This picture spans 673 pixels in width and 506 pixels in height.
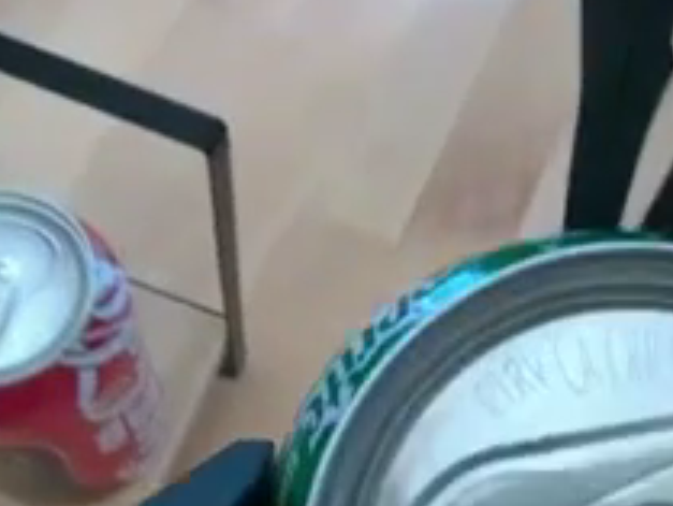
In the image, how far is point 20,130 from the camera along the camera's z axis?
1.599 ft

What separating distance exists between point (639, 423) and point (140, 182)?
16.35 inches

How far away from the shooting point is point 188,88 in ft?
1.646

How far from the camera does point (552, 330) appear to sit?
0.085 metres

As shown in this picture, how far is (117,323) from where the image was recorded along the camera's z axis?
0.928 feet

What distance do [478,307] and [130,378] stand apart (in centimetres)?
22.8

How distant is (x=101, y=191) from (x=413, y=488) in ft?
1.352

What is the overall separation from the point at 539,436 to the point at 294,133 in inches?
16.52

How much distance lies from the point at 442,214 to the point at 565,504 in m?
0.404

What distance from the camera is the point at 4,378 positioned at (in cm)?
26.2

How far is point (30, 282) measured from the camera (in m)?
0.273

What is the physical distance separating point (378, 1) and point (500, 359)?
1.529 ft

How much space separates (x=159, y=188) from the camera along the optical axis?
0.478m

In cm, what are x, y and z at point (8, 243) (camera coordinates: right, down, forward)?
(-8.3, -0.2, 27.7)

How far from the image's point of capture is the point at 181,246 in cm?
46.6

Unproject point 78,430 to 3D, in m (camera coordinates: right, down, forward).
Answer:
(-0.069, 0.048, 0.289)

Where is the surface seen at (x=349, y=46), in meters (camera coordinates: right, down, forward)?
(0.008, -0.100, 0.517)

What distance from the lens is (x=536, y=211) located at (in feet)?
1.580
